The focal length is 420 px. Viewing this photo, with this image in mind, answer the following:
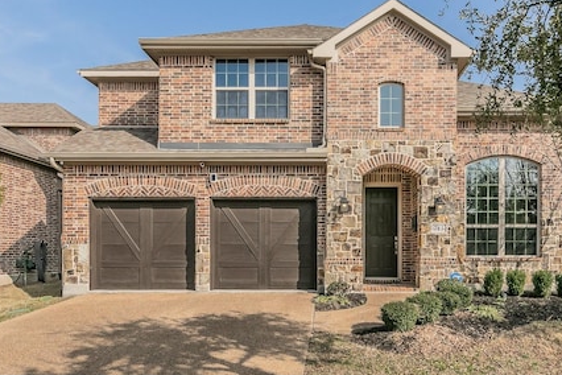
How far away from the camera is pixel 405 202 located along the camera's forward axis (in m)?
11.8

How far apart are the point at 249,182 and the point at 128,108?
17.2ft

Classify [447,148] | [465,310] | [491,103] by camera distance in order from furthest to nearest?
[447,148] > [465,310] > [491,103]

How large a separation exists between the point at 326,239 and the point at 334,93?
12.8ft

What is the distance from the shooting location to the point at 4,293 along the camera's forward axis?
42.8 feet

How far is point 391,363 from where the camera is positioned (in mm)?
5800

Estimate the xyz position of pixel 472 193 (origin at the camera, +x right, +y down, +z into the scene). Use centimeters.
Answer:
(555, 16, 1155)

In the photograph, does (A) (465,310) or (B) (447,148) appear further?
(B) (447,148)

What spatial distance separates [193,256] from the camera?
37.5 feet

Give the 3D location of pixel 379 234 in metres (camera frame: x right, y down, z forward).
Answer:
(2.93, 1.39, 12.11)

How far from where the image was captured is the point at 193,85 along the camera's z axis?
12.1 m

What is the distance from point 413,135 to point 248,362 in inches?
292

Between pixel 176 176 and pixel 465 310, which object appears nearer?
pixel 465 310

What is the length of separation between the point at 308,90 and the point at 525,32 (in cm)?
682

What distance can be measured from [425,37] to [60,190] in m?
14.7

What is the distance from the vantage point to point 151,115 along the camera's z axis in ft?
45.6

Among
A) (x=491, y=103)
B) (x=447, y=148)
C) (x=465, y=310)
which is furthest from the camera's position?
(x=447, y=148)

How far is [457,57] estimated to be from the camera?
1085 centimetres

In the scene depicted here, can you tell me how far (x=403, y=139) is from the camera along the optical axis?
35.9ft

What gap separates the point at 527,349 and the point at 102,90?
13528mm

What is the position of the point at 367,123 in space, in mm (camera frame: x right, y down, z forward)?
(2323, -1696, 11073)

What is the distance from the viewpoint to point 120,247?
11757 millimetres
